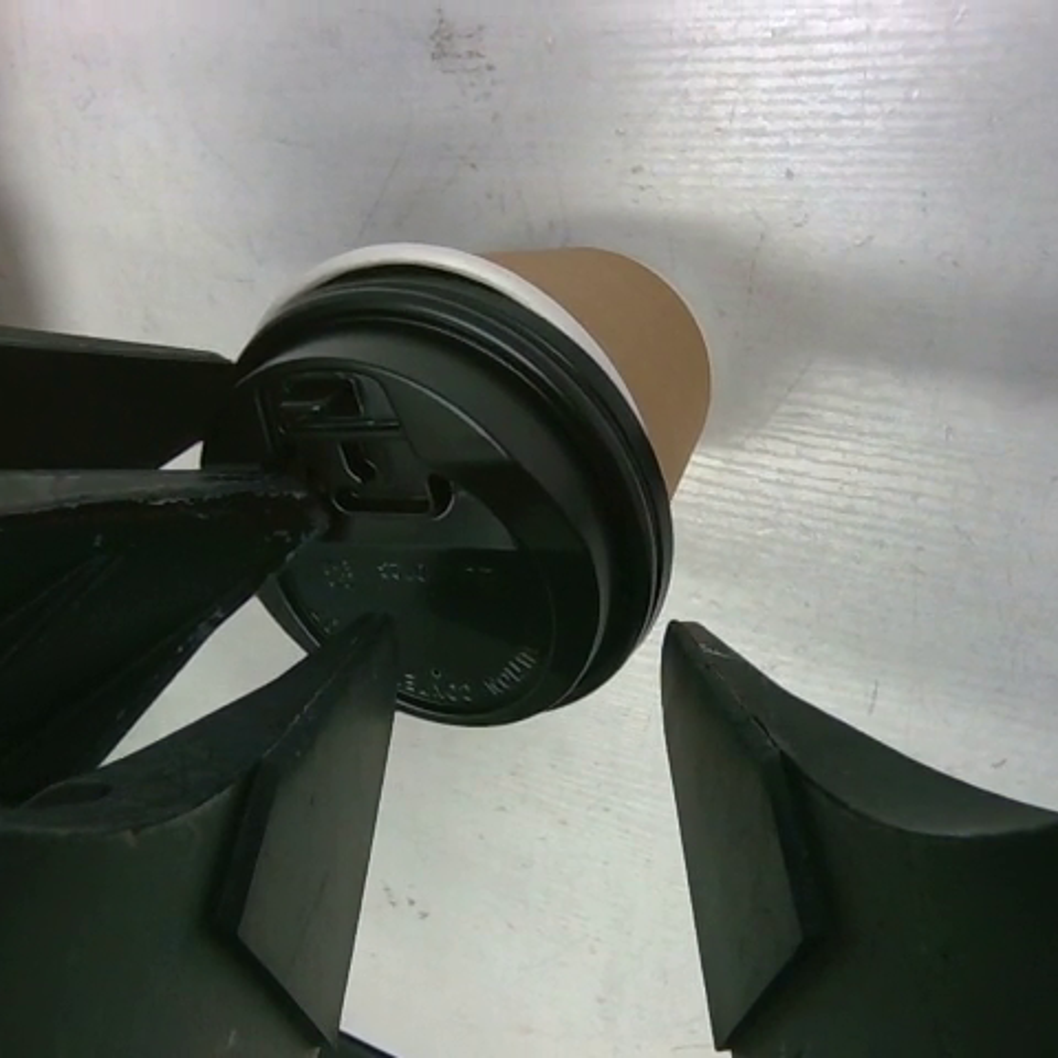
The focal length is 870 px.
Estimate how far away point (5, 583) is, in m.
0.12
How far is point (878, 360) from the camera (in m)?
0.20
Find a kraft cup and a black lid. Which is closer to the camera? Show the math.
Kraft cup: pixel (642, 320), depth ≈ 18.6 cm
Black lid: pixel (486, 468), depth ≈ 13.0 cm
Compare the depths: 13.0 < 18.6
Closer to the camera: black lid
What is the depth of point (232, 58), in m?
0.24
